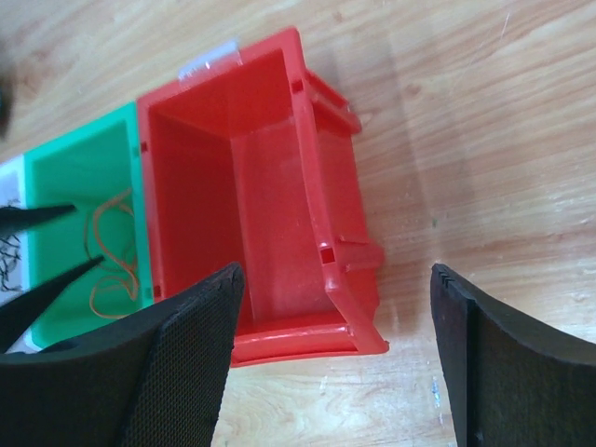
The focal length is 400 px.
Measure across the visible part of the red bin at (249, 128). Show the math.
Actual size: about 18.5 cm
Opposite edges: (246, 47), (277, 359)
Size in pixels = sqrt((277 - 246)^2 + (359 - 47)^2) = 314 px
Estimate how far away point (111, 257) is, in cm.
33.0
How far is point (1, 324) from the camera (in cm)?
19.2
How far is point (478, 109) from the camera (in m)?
0.245
